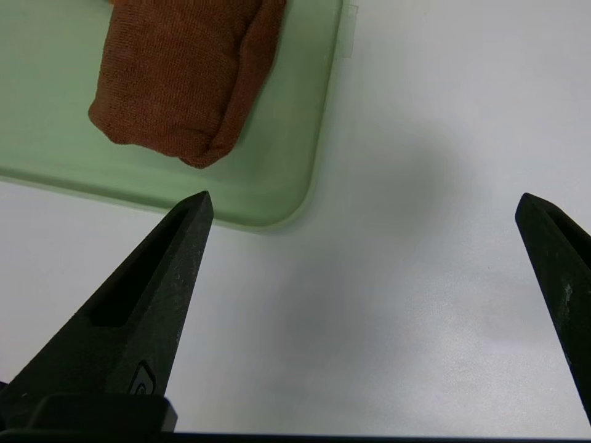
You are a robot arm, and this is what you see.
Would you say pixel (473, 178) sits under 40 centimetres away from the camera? yes
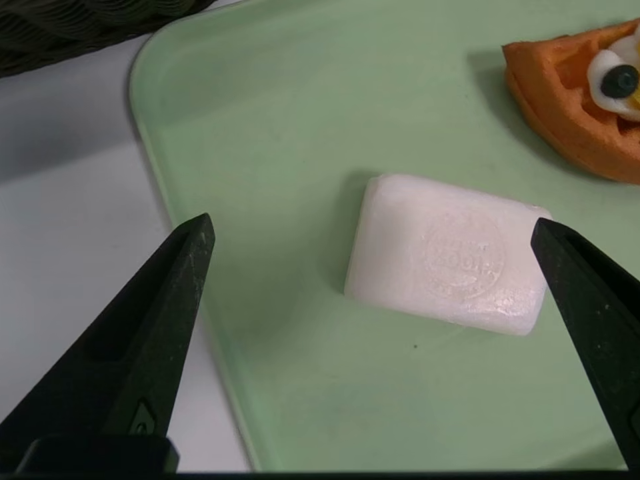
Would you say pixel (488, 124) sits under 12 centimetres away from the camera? no
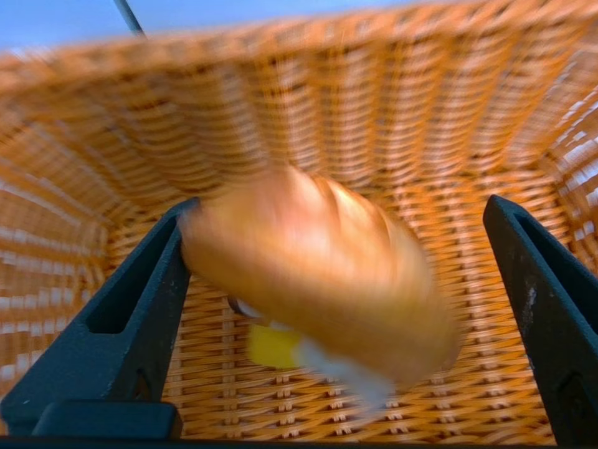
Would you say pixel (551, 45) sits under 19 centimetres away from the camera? yes
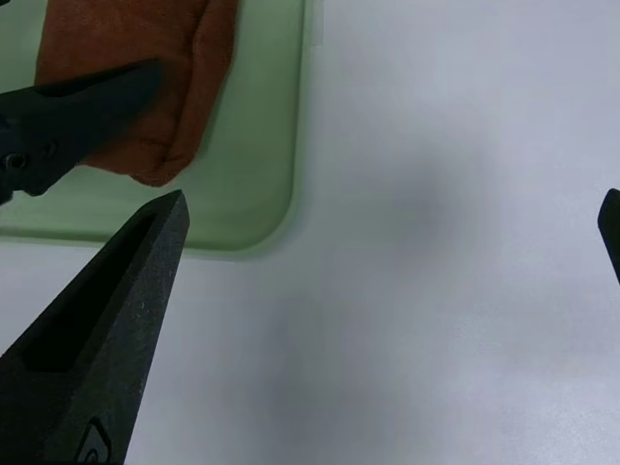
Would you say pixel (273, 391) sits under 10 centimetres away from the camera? no
